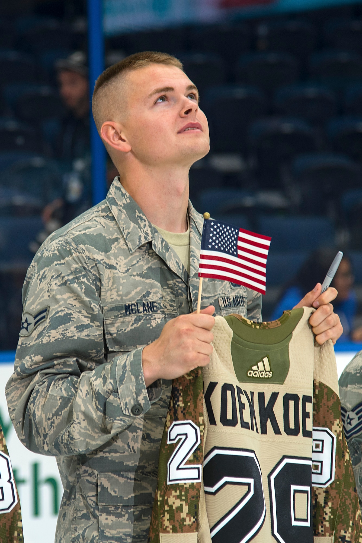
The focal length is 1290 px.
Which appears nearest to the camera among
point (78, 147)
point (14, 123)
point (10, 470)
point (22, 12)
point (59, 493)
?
point (10, 470)

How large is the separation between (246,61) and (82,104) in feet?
18.9

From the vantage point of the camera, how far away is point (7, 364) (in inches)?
185

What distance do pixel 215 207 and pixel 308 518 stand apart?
6387mm

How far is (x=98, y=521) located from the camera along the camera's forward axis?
9.48ft

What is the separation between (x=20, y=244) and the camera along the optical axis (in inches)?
305

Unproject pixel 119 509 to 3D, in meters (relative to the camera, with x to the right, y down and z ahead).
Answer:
(-0.14, 0.54, 2.91)

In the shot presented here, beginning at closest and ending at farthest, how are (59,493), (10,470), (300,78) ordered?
(10,470), (59,493), (300,78)

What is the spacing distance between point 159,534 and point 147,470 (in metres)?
0.37

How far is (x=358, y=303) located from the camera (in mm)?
8039

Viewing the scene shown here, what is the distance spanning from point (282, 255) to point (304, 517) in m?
5.46

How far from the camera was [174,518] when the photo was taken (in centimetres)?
263

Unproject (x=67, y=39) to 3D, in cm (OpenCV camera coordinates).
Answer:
(-88, -179, 995)

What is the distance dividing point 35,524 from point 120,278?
174 cm

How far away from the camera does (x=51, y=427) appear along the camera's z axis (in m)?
2.71

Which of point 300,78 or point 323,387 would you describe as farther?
point 300,78

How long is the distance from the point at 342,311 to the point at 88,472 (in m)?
4.87

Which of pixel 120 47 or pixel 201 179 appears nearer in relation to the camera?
pixel 201 179

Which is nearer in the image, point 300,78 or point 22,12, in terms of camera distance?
point 22,12

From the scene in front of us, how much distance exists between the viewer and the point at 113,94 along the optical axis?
11.3 ft

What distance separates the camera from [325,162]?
984cm

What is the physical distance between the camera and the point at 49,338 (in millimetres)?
2797

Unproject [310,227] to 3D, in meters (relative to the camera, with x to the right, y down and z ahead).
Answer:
(0.90, -0.31, 8.95)
